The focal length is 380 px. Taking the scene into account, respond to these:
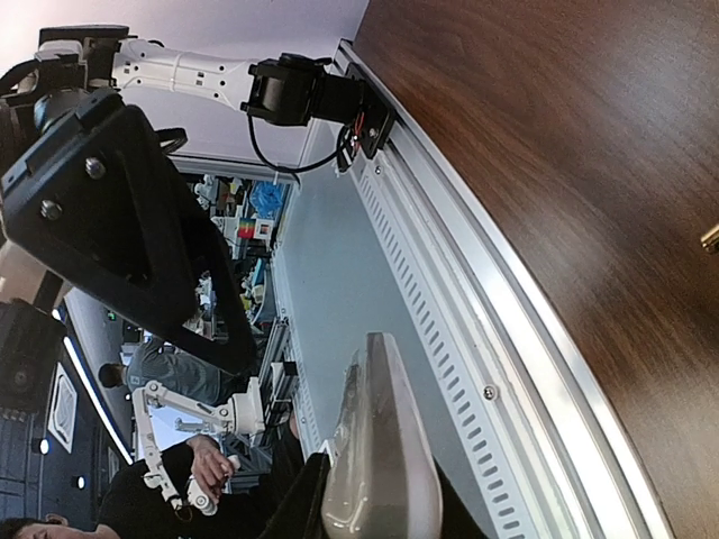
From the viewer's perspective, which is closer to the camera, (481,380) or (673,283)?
(673,283)

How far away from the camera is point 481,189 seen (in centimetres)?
27.5

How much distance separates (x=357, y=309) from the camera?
462 millimetres

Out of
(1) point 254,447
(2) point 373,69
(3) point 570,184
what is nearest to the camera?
(3) point 570,184

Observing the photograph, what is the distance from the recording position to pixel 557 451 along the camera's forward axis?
0.631 ft

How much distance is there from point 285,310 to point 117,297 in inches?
27.68

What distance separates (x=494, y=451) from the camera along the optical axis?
0.24 meters

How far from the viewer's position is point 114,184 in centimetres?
10.4

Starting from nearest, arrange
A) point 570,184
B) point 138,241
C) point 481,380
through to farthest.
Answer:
point 138,241
point 570,184
point 481,380

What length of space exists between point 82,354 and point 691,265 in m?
5.34

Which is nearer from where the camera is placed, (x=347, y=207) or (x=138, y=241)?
(x=138, y=241)

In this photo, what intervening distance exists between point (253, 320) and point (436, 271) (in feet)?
5.87

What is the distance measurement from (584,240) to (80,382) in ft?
17.71

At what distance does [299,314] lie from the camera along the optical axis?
68.7cm

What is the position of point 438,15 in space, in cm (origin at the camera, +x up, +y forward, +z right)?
(26.0, 32.9, 7.6)

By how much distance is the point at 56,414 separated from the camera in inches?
127.59

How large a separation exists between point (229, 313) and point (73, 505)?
5.26 m

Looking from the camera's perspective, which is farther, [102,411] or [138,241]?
[102,411]

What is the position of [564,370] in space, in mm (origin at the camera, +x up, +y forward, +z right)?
(-60, 197, 117)

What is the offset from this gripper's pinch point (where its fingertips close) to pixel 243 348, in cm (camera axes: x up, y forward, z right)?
(2.1, 5.6, -5.1)

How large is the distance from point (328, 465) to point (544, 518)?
0.658ft

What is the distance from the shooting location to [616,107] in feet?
0.55

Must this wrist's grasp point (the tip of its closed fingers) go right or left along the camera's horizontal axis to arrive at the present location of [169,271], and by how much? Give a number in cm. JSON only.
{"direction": "left", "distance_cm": 5.7}

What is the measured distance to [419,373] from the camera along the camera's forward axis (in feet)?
1.10

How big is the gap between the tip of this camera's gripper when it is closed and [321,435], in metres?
0.51

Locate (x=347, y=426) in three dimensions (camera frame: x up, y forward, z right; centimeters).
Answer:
(-3.8, 8.5, -0.4)

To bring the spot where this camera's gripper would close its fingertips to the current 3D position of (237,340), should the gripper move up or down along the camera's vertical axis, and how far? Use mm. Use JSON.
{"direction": "up", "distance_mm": 24}
